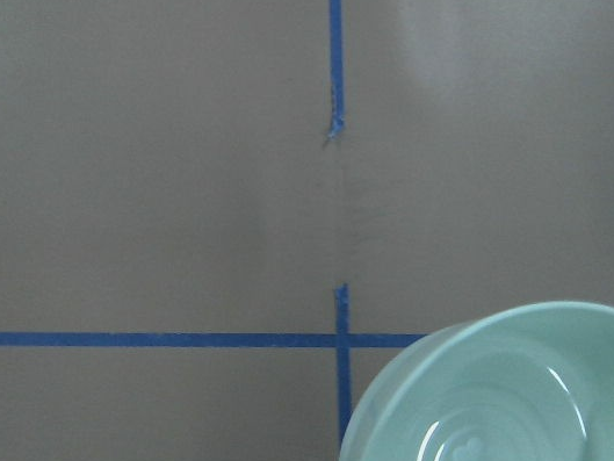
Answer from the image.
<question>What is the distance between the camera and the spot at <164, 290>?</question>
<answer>0.40 metres</answer>
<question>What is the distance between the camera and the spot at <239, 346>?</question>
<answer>0.40 metres</answer>
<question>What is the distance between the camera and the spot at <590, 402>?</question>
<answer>0.21 metres</answer>
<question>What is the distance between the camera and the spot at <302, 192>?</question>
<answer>0.41 metres</answer>
